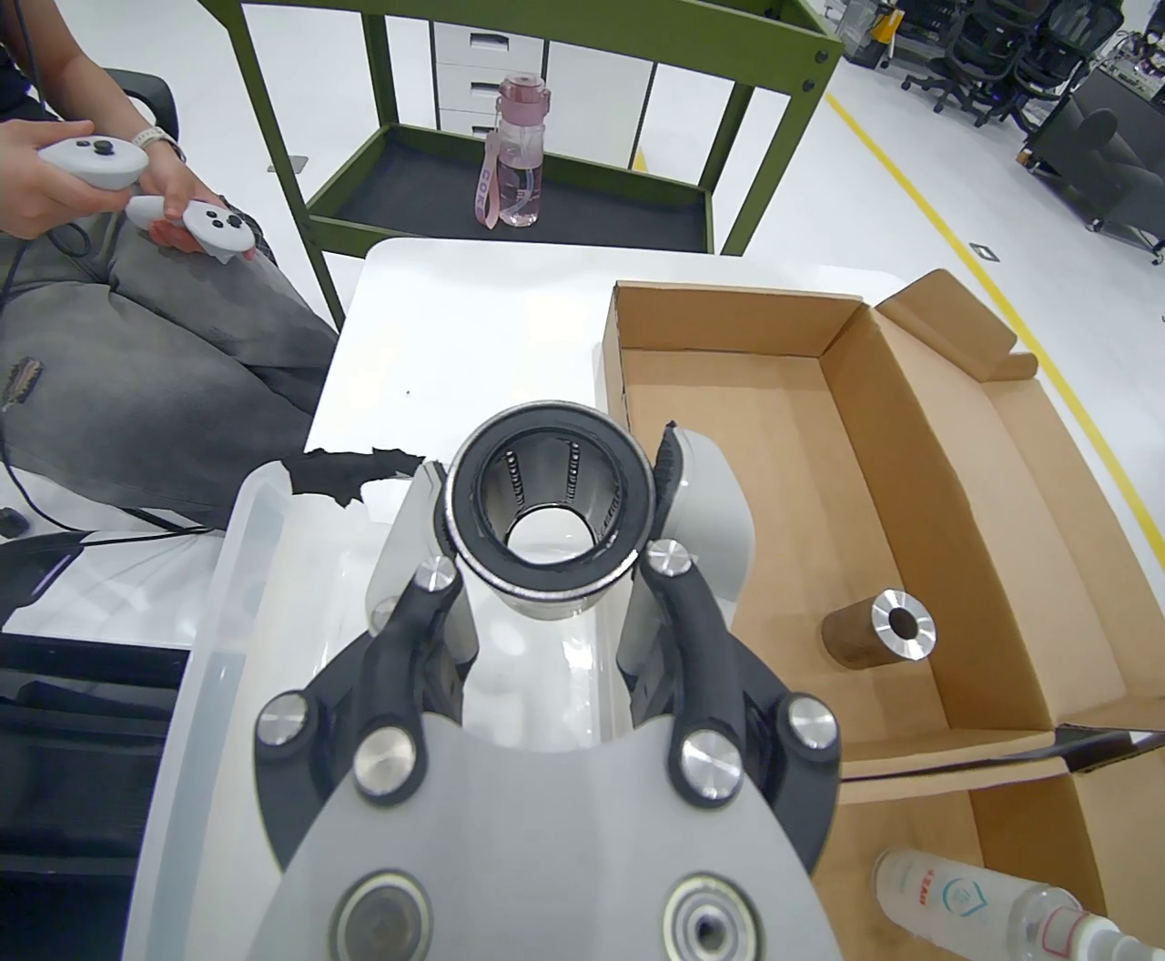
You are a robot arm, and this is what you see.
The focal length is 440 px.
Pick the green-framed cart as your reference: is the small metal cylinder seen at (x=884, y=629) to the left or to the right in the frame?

Right.

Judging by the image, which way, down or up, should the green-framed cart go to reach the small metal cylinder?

Down.

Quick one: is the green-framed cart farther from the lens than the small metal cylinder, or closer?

Farther.

